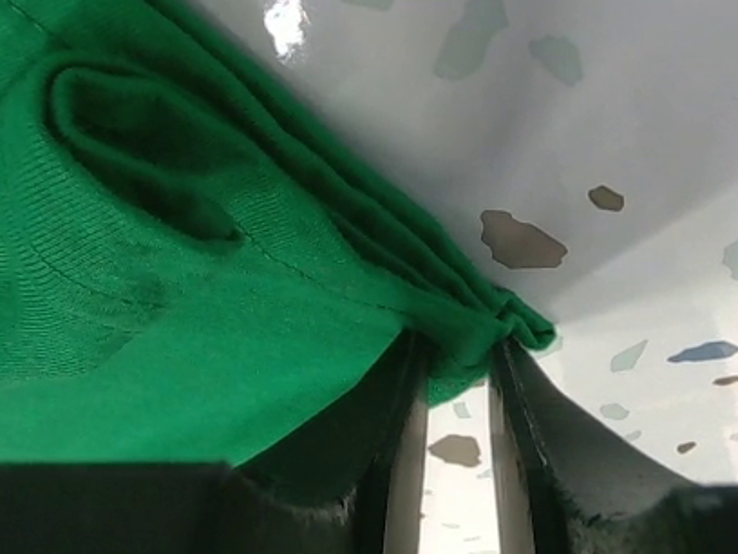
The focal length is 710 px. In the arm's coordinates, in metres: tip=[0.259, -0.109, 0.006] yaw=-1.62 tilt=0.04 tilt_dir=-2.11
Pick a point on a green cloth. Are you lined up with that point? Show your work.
Green cloth: at (132, 261)
Spot straight below the gripper: (456, 345)
Gap right in the picture ≈ -0.047 m
Gap up in the picture ≈ 0.047 m
Picture right, in the arm's axes = (cos(yaw), sin(yaw)) = (cos(-1.62), sin(-1.62)) = (-0.049, -0.999)
Picture up, in the arm's axes = (-sin(yaw), cos(yaw)) = (0.999, -0.049)
Move = gap right * picture right + gap up * picture up = -0.047 * (-0.049, -0.999) + 0.047 * (0.999, -0.049) = (0.049, 0.045) m
New position = tip + move = (0.259, -0.109) + (0.049, 0.045) = (0.308, -0.064) m
Distance to move = sqrt(0.049^2 + 0.045^2) = 0.067 m
Lined up (within 0.02 m)? 0.067 >= 0.02, so no
